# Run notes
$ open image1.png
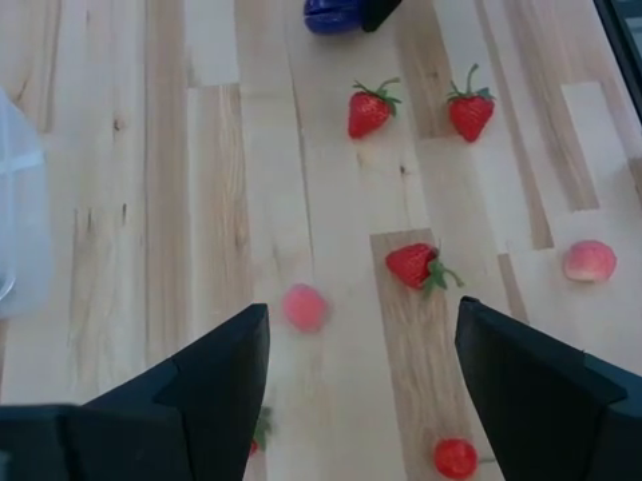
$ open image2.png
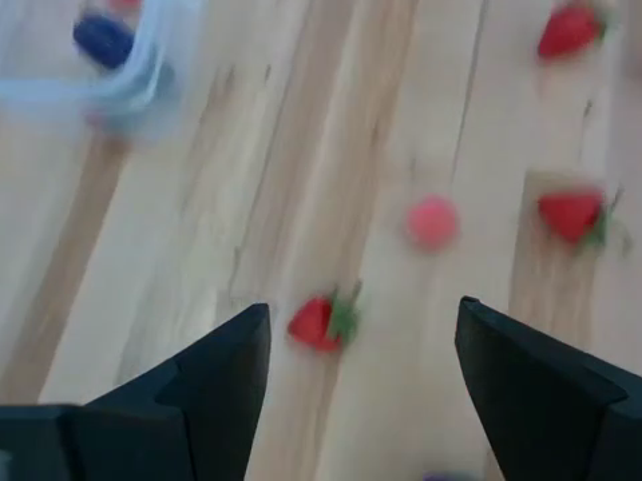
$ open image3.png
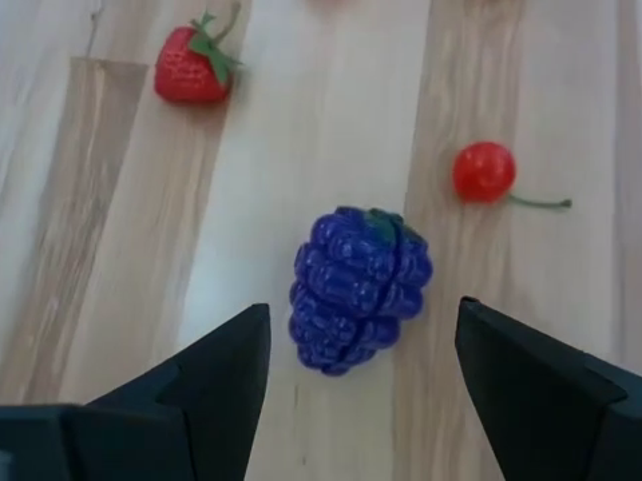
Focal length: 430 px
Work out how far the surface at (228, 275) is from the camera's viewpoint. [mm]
188 mm.

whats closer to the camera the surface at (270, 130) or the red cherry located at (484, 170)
The red cherry located at (484, 170).

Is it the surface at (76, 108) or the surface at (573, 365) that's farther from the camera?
The surface at (76, 108).

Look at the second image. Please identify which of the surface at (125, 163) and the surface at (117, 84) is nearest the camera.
The surface at (117, 84).

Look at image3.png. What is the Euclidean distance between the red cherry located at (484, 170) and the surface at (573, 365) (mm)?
118 mm.

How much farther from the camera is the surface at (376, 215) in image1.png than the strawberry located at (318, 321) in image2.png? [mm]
93 mm.

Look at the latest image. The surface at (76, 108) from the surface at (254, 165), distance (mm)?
93 mm.

